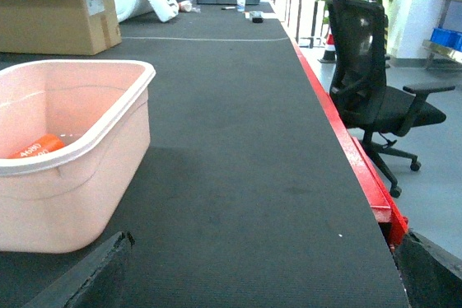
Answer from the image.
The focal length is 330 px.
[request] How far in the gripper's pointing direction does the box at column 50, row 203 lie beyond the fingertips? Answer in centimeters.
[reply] 18.0
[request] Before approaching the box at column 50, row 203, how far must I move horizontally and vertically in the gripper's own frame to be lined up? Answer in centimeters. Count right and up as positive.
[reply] -18.8, -12.0
